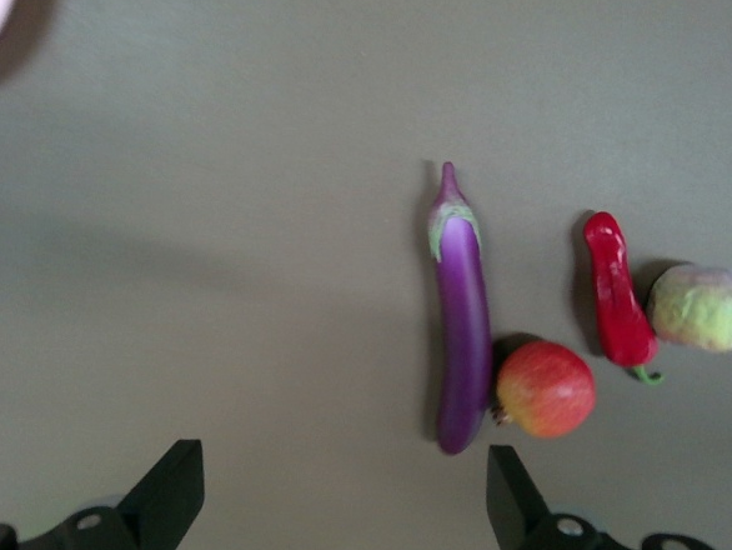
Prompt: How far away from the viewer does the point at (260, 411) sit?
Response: The camera is 0.428 m from the point at (260, 411).

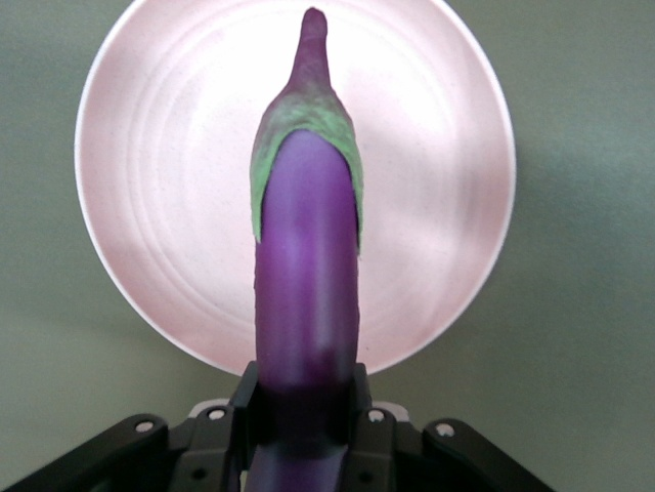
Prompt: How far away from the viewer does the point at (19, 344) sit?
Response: The camera is 0.239 m from the point at (19, 344).

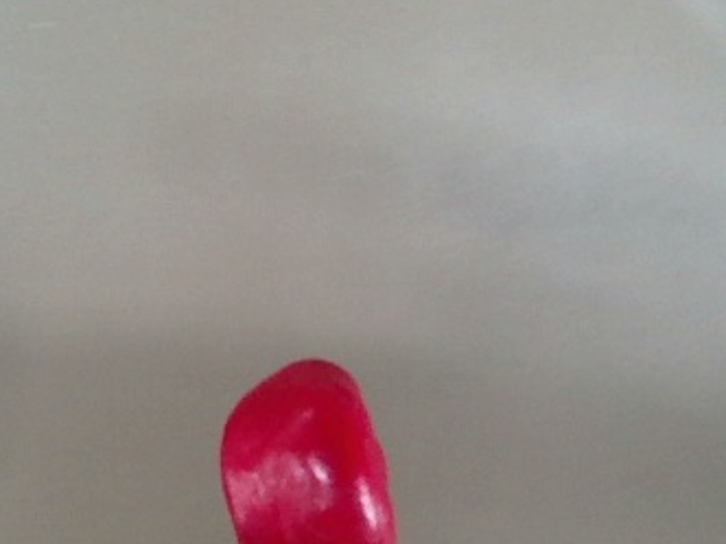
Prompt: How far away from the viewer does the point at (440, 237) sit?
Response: The camera is 0.421 m from the point at (440, 237).

